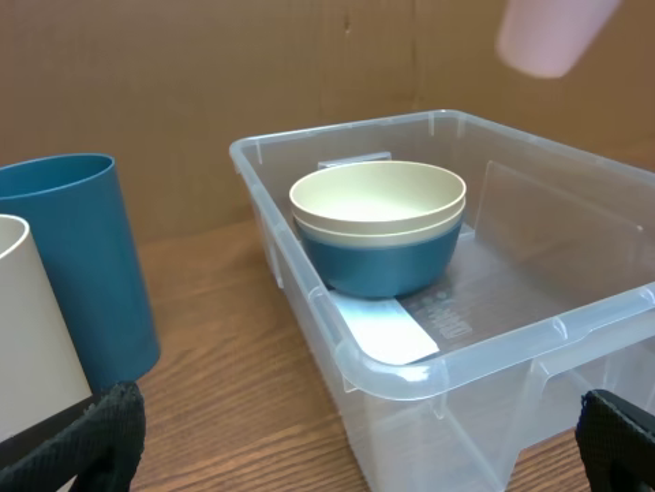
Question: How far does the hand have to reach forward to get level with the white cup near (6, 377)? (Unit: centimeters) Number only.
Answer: 8.8

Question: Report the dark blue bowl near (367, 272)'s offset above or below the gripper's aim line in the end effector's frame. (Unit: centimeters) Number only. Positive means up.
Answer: -11.6

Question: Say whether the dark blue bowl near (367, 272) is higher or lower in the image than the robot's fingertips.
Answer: higher

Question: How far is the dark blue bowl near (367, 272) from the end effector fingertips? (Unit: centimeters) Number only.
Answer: 28.8

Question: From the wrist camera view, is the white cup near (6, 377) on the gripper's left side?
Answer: yep

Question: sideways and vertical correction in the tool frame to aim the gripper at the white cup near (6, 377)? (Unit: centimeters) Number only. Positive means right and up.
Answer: -16.9, -7.4

